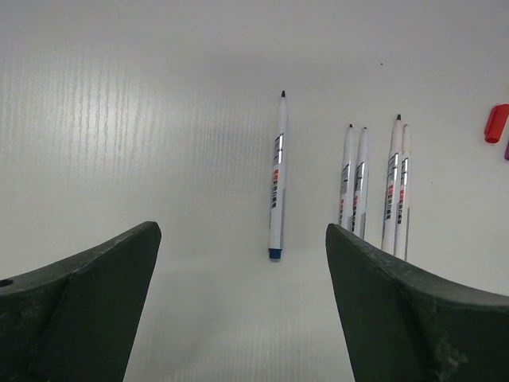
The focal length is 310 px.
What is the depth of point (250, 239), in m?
0.236
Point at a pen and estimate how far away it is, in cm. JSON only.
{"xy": [280, 154], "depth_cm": 24.7}
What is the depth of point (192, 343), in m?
0.217
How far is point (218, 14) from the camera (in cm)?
25.2
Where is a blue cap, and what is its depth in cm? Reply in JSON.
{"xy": [274, 254], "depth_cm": 23.5}
